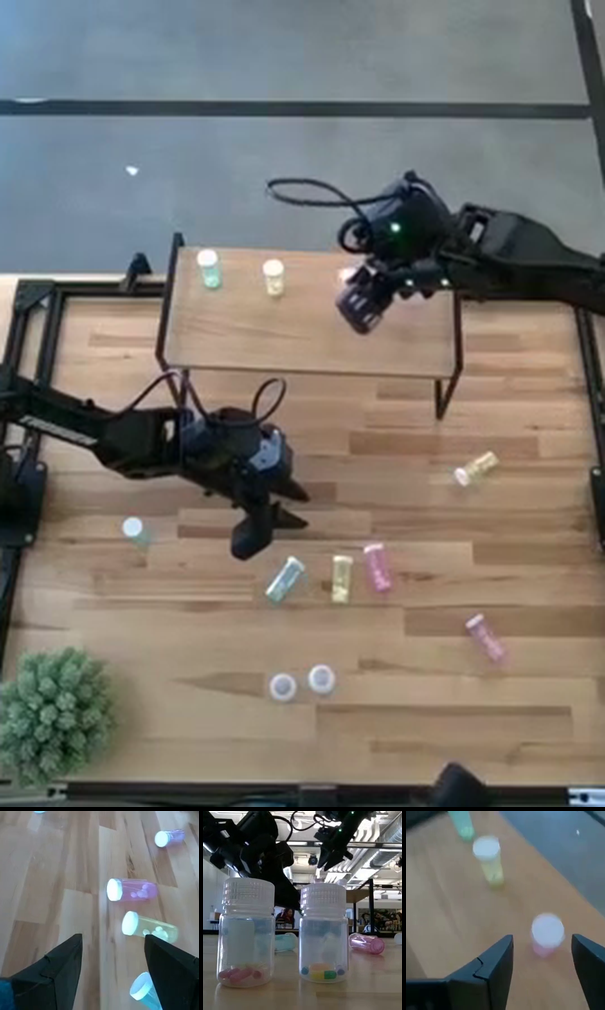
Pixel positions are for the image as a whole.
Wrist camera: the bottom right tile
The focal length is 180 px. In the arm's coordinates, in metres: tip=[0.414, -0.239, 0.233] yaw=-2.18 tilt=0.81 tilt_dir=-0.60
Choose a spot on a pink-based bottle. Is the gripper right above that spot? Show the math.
Pink-based bottle: at (545, 935)
Where the gripper would land: (538, 966)
Error right in the picture ≈ 0.003 m
Error up in the picture ≈ 0.013 m
Picture right, in the arm's axes = (cos(yaw), sin(yaw)) = (cos(-2.18), sin(-2.18)) = (-0.572, -0.820)
Picture up, in the arm's axes = (-sin(yaw), cos(yaw)) = (0.820, -0.572)
Move = error right × picture right + error up × picture up = 0.003 × (-0.572, -0.820) + 0.013 × (0.820, -0.572) = (0.009, -0.010) m
New position = tip + move = (0.414, -0.239) + (0.009, -0.010) = (0.423, -0.249) m
Length of the move = √(0.009² + (-0.010)²) = 0.013 m
Lined up (within 0.02 m)? 0.013 < 0.02, so yes
